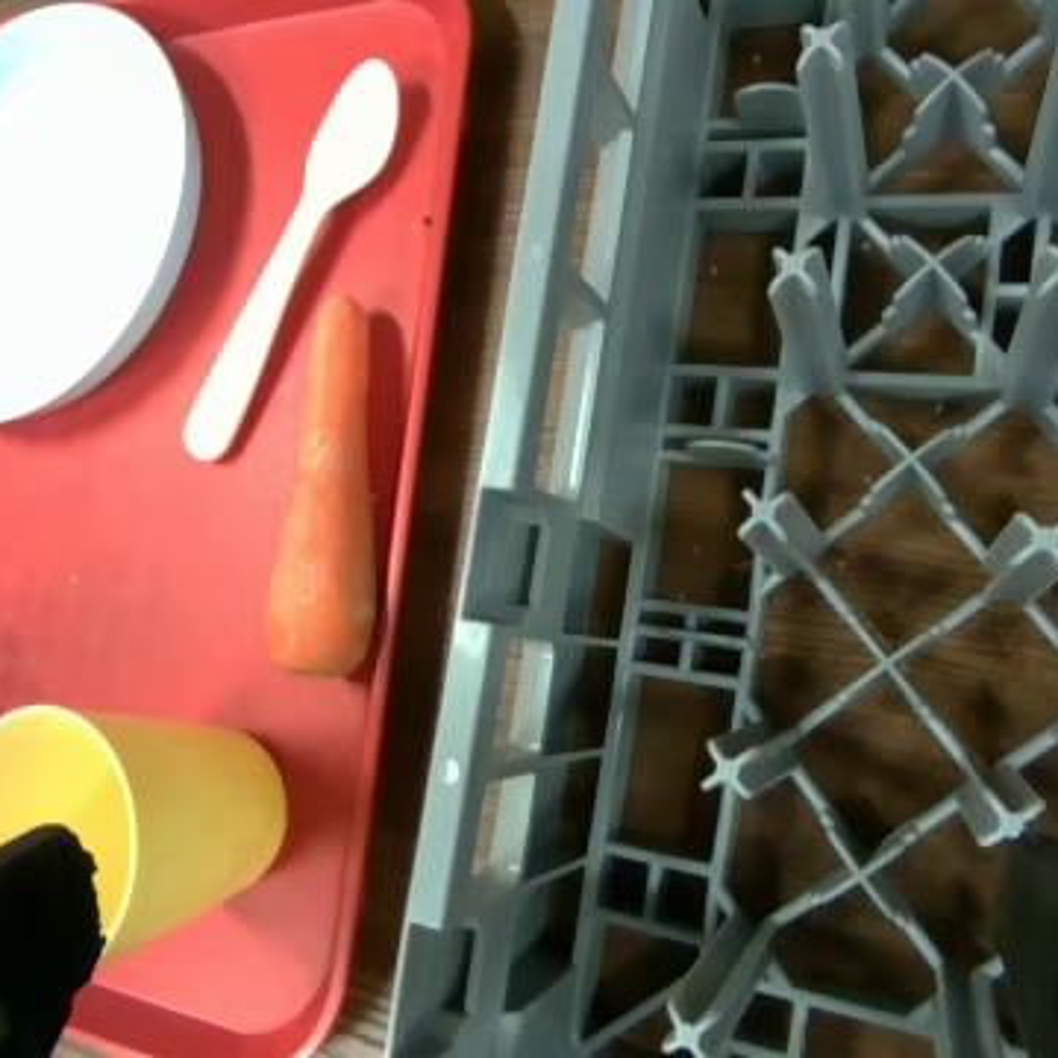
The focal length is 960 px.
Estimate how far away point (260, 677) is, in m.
0.34
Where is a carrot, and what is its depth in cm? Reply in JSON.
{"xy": [321, 612], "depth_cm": 29.8}
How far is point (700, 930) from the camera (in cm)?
26.2
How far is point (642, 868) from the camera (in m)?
0.27
